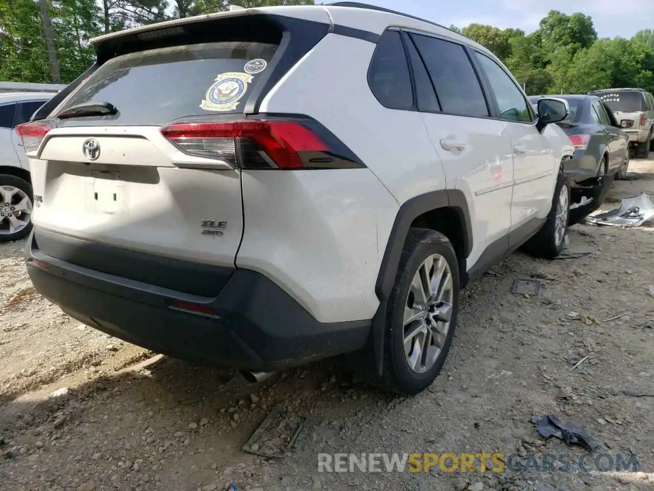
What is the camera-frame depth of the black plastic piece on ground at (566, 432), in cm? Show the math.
Edges: (536, 420), (596, 447)
Actual size across the view ≈ 31.0 cm
Size in pixels = √((596 - 536)² + (447 - 420)²) = 66 px
Focal length ≈ 510 px
Depth = focal length · actual size / size in pixels = 510 · 31.0 / 66 = 239.5 cm
